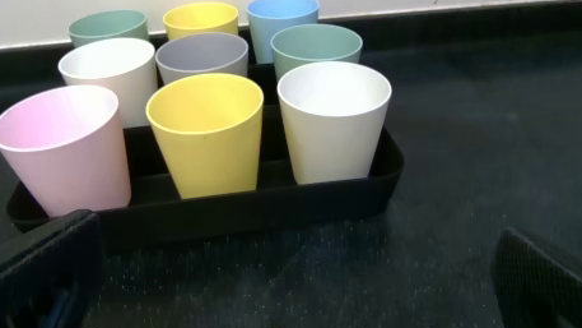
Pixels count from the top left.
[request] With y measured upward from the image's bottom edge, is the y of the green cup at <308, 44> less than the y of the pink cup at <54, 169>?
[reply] no
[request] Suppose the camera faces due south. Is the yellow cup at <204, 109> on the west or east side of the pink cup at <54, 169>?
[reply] west
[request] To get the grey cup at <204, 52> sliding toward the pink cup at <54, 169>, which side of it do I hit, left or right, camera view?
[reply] right
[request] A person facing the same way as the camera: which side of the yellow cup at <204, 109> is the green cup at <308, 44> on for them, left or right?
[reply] right
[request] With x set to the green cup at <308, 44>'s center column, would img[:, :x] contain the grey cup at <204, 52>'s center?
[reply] yes
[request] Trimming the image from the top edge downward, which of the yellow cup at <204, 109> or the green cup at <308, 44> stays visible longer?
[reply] the yellow cup
